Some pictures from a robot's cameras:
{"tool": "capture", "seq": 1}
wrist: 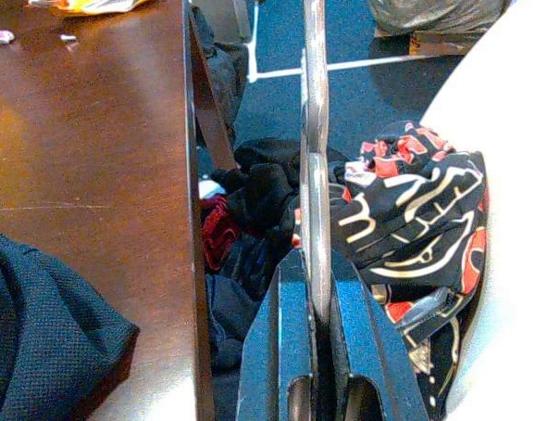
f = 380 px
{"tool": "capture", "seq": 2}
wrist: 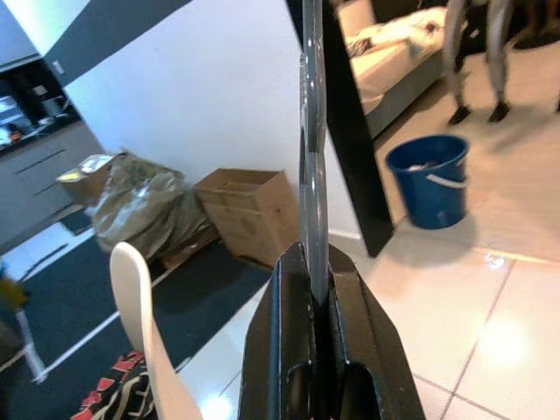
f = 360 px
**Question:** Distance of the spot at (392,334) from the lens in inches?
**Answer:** around 2.8 inches

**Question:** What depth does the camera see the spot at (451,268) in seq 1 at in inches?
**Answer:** around 12.5 inches

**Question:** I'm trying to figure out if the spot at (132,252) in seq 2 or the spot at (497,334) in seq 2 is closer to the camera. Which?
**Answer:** the spot at (132,252) in seq 2

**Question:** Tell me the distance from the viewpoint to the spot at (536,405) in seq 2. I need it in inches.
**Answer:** around 30.1 inches

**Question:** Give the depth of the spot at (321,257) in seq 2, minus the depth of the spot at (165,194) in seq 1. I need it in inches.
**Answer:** -5.9 inches

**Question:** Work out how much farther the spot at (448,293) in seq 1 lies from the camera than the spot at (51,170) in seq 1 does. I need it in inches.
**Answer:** around 2.5 inches

